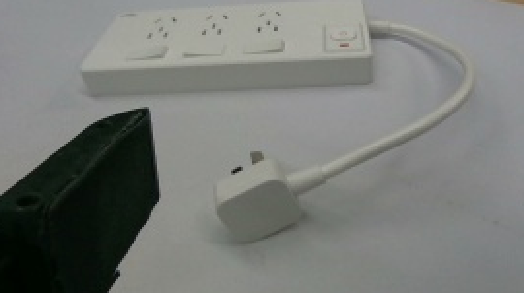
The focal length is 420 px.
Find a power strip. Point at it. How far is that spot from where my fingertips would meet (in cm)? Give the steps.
Where the fingertips would meet: at (339, 121), depth: about 11.2 cm
Power strip: at (294, 43), depth: about 30.7 cm
Ahead = object depth - fingertip depth = 30.7 - 11.2 = 19.5 cm
Right of the fingertips: about -1.7 cm
Down from the fingertips: about -4.5 cm
Distance = sqrt(ahead^2 + right^2 + down^2) = sqrt(19.5^2 + (-1.7)^2 + (-4.5)^2) = 20.1 cm
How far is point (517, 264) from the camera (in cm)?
19.4
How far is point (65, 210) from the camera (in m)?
0.062
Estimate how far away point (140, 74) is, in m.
0.305
